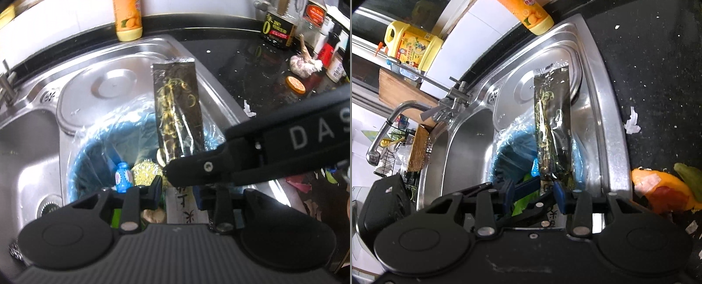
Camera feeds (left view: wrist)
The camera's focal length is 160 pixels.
(1) Between the blue-lined bin at (94, 152) and pixel (106, 201), what's the distance?
Options: 7.0cm | 15.7cm | 10.5cm
Solution: 10.5cm
(2) Between the blue-lined bin at (94, 152) and the gold scouring ball at (145, 173), how much farther out is the latter?
Options: 5.6cm | 23.3cm | 11.4cm
Solution: 5.6cm
(3) Please tell me the depth of the small blue bottle at (123, 178) as seen from the camera.
Options: 20.6cm | 9.4cm
Solution: 20.6cm
(4) How far back from pixel (72, 199) is pixel (252, 21) along the optical axis?
Options: 25.0cm | 48.6cm
Solution: 25.0cm
(5) what is distance between the small blue bottle at (123, 178) and the gold scouring ball at (145, 173)
Solution: 3.2cm.
(6) distance camera pixel (262, 59)
Options: 15.8cm | 8.7cm | 4.8cm | 28.7cm
Solution: 28.7cm
(7) What distance is pixel (59, 89) from the camera at?
Options: 16.0cm | 23.4cm
Solution: 23.4cm
(8) Depth estimate for pixel (234, 76), please.
Options: 11.7cm | 5.8cm | 47.4cm | 23.6cm
Solution: 23.6cm
